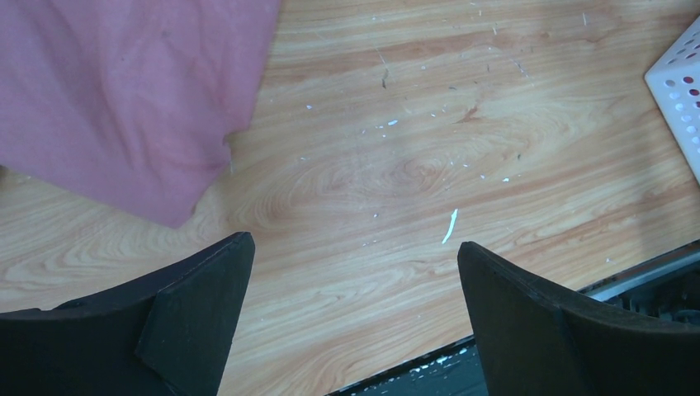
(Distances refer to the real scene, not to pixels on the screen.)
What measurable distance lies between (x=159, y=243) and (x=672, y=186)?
0.524m

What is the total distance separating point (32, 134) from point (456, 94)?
0.978 feet

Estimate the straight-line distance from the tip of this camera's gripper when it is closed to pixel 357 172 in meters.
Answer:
0.149

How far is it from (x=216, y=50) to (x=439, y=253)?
0.238 meters

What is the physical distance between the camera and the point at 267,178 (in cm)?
27.2

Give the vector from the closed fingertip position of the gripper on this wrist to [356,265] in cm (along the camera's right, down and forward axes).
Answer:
(0.1, 3.5, 15.0)

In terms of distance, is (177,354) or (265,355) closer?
(177,354)

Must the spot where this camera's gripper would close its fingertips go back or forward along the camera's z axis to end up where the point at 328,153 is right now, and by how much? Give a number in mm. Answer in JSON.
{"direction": "forward", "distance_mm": 134}

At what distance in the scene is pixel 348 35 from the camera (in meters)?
0.279

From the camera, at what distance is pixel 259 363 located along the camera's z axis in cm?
28.4

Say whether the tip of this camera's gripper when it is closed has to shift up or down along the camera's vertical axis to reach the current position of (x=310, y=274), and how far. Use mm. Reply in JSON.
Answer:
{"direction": "down", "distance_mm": 40}

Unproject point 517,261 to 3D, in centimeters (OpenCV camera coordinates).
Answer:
(15.8, 5.8, 34.8)

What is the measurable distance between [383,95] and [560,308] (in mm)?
242

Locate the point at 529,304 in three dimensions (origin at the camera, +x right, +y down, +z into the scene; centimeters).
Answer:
(4.3, 2.5, 8.7)

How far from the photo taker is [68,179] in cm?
21.3

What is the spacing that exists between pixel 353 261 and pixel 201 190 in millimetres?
131

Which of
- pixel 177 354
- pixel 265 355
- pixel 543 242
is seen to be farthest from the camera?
pixel 543 242

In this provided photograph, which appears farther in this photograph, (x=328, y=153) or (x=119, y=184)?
(x=328, y=153)

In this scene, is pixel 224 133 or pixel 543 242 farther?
pixel 543 242

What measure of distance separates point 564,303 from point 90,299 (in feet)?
0.352

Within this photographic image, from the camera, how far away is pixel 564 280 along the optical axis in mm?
368

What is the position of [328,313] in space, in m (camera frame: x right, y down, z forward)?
(-0.023, 0.093, 0.296)

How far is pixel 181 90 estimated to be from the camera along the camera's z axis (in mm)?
217

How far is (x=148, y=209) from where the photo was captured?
232mm

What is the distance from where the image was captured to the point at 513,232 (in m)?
0.343

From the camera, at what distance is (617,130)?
0.370 m

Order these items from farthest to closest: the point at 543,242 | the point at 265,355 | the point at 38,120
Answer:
the point at 543,242, the point at 265,355, the point at 38,120
